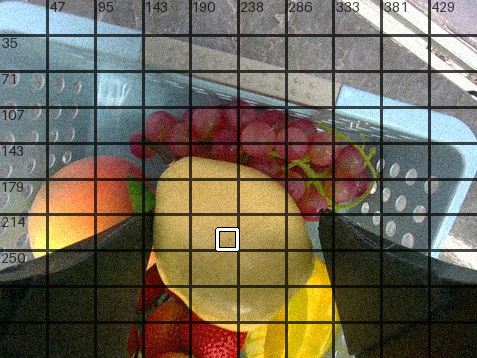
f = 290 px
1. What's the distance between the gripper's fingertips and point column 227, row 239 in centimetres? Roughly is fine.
Around 3 centimetres to point column 227, row 239.
